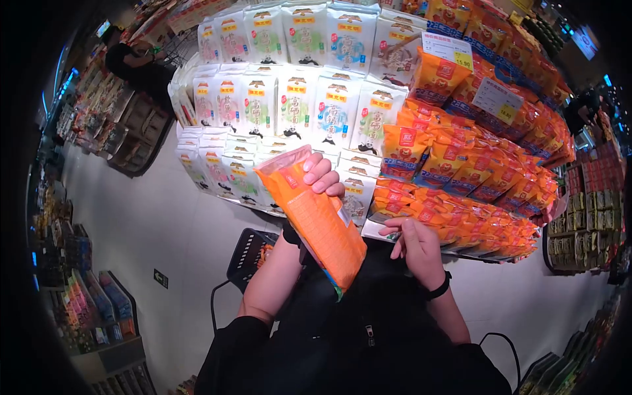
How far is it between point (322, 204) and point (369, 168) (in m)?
0.373

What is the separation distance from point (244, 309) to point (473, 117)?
0.839 metres

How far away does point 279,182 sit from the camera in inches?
9.97

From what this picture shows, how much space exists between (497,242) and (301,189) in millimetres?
788

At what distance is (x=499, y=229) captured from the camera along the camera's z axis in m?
0.602

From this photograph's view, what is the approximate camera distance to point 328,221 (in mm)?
290

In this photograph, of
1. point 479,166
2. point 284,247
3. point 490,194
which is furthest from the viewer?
point 490,194

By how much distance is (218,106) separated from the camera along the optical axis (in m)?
0.615

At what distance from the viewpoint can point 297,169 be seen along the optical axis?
0.308 metres

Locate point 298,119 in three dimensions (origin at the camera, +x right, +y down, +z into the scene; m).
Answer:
(-0.111, -0.262, 0.632)

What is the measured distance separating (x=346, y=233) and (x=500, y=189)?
0.626 metres

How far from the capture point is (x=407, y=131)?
1.661ft

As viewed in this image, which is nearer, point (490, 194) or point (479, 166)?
point (479, 166)

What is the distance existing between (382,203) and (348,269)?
0.347 m

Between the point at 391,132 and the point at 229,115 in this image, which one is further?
the point at 229,115

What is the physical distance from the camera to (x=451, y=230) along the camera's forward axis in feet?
1.983

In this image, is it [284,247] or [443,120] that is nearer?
[284,247]

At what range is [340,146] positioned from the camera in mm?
646

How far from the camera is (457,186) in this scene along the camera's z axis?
0.617 meters

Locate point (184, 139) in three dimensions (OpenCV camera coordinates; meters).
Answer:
(-0.626, -0.253, 0.663)

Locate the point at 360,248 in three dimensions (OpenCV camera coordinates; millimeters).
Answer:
(49, 86, 345)

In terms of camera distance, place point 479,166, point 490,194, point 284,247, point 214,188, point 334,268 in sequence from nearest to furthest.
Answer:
point 334,268 → point 284,247 → point 479,166 → point 490,194 → point 214,188

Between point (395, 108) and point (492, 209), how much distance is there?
21.33 inches
